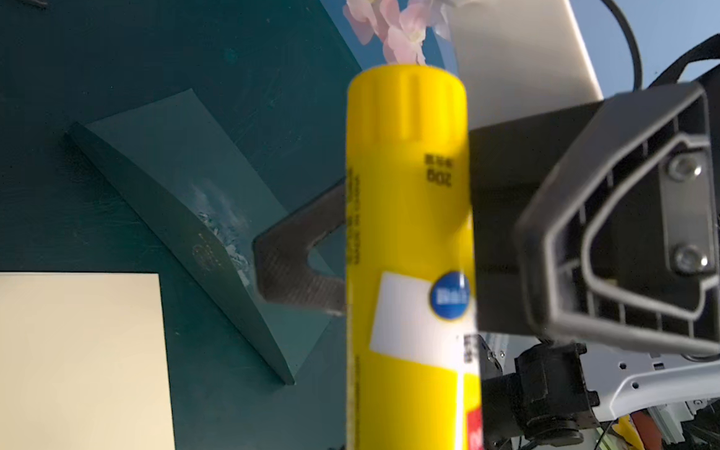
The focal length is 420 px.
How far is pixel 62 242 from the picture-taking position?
264 mm

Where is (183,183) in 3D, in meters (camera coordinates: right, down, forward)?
(-0.128, -0.029, 0.329)

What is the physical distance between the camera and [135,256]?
288 millimetres

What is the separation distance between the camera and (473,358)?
0.075 meters

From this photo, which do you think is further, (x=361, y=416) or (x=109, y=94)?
(x=109, y=94)

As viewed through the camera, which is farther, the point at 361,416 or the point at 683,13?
the point at 683,13

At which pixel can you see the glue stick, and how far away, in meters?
(406, 170), 0.075 meters

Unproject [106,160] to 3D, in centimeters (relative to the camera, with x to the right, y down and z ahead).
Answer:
(-15.6, -3.9, 28.5)

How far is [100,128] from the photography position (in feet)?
0.986

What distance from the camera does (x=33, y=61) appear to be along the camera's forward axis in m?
0.286

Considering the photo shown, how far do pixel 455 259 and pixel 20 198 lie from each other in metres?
0.273

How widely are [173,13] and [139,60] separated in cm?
6.8

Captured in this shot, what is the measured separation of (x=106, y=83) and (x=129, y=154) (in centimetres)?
5.2

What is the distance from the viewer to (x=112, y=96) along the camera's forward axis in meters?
0.315

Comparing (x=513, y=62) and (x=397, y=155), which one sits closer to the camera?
(x=397, y=155)

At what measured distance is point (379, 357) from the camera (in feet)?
0.237

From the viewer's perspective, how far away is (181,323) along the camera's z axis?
0.963 ft
